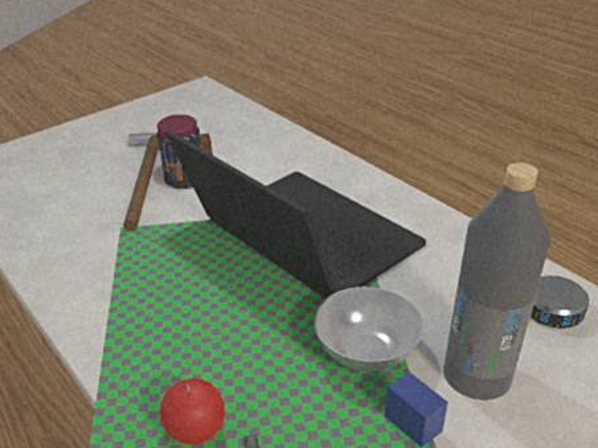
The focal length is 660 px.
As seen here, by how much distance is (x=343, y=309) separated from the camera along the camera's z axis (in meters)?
0.95

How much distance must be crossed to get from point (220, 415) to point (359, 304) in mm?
278

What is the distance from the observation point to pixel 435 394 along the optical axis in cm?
78.3

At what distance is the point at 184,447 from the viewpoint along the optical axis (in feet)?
2.60

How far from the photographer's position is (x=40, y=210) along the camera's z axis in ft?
4.04

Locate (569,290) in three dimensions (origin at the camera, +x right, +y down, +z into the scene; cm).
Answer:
(38.4, 9.5, 96.9)

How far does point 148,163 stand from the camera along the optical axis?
131.8 cm

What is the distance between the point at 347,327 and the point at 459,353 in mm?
177

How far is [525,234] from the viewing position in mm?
713

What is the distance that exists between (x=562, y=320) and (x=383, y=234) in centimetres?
31.5

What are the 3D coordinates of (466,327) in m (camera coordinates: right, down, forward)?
(0.199, 0.123, 0.799)

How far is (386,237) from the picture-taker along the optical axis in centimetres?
111.9

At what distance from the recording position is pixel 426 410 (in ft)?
2.51

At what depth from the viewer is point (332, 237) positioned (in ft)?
3.68

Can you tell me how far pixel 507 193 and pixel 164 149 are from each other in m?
0.71

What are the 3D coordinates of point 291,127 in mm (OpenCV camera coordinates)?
(-18, -212, 1481)

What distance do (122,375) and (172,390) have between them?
0.14 metres
